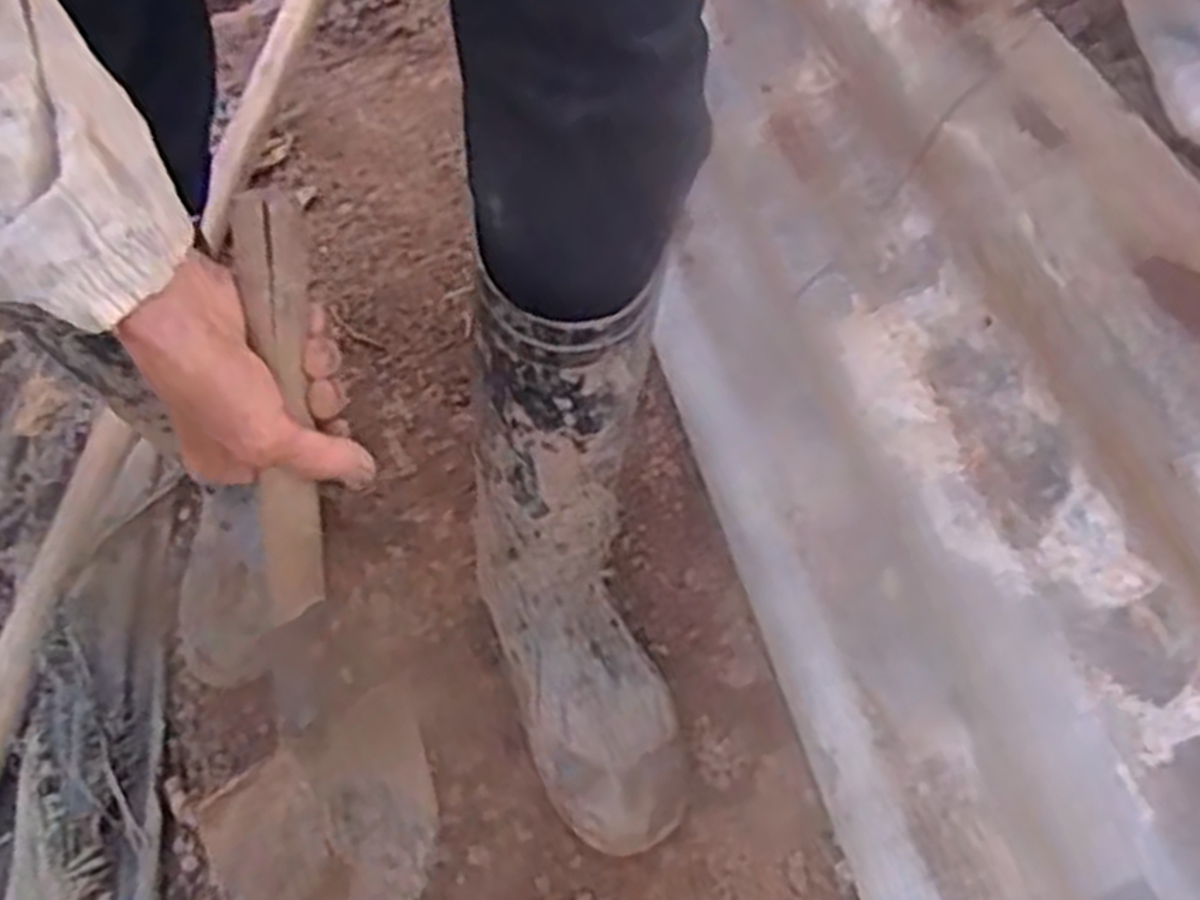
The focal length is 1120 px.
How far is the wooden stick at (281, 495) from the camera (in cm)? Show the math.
Endpoints: (264, 187), (306, 610)
Physical span ≈ 19.8 cm
Span in pixels = √((306 - 264)² + (610 - 187)²) = 425 px
Depth = focal length × physical span / span in pixels = 1120 × 19.8 / 425 = 52.2 cm
